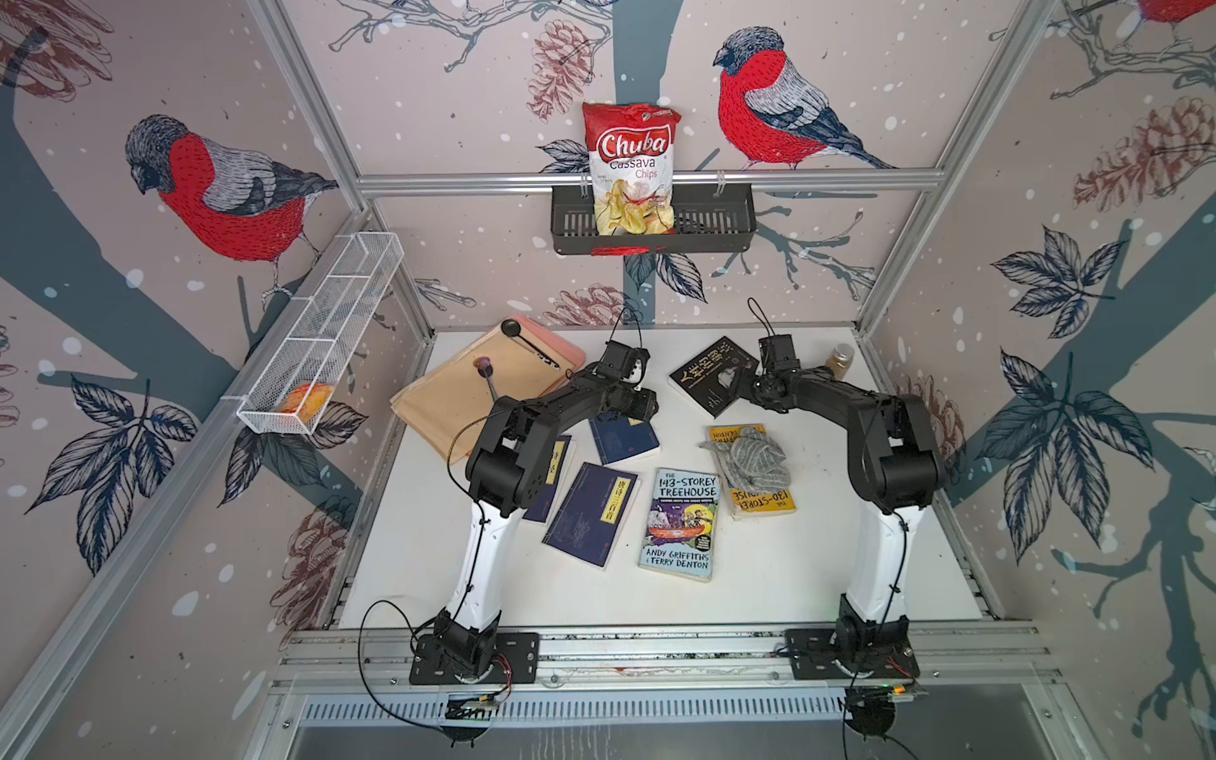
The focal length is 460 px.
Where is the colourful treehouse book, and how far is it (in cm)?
(682, 506), 88.9 cm
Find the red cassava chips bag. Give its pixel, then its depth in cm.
(631, 169), 83.3 cm
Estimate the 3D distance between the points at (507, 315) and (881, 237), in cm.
95.9
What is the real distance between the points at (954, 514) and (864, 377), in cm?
34.7
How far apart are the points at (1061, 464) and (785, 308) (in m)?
0.647
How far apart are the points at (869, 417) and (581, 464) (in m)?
0.578
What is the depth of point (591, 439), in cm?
102.1
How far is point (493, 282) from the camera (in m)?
1.178
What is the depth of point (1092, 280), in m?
0.669
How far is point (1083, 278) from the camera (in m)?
0.680
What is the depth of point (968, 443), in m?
0.916
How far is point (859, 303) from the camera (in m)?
1.241
